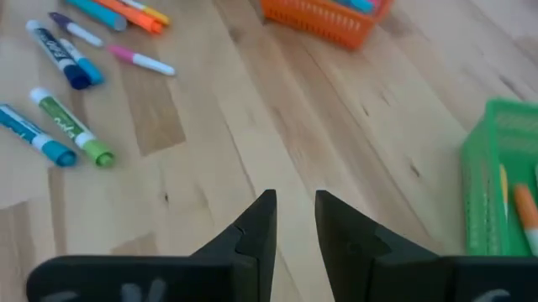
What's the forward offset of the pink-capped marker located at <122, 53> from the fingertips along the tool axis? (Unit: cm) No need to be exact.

~23 cm

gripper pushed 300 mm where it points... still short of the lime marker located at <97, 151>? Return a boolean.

false

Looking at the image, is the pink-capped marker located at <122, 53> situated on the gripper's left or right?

left

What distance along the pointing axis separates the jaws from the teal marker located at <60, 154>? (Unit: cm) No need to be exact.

~14 cm

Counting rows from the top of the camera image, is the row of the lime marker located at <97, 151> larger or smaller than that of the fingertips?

smaller

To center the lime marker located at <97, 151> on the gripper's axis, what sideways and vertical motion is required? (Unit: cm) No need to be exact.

left 17 cm / down 3 cm

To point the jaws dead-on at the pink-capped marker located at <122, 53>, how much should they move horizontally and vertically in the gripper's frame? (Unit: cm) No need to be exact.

left 18 cm / up 5 cm

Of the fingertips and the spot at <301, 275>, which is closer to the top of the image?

the fingertips

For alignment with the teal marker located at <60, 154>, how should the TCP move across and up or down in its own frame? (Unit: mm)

left 204 mm / down 34 mm

